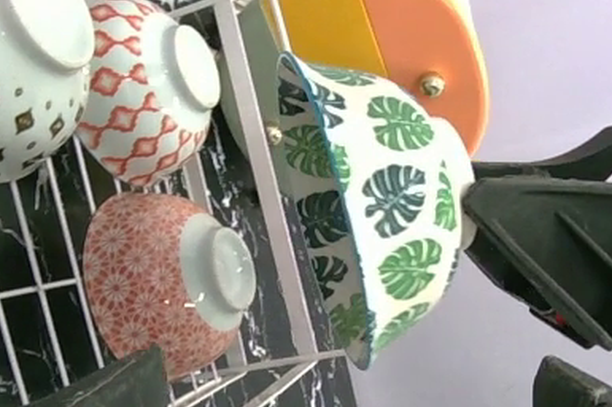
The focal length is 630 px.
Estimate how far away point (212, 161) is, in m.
0.579
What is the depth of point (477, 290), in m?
0.810
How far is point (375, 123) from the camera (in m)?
0.194
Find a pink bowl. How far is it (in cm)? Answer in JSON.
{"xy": [169, 277], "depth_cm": 32.6}
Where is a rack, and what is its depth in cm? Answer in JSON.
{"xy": [226, 0], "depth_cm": 41.4}
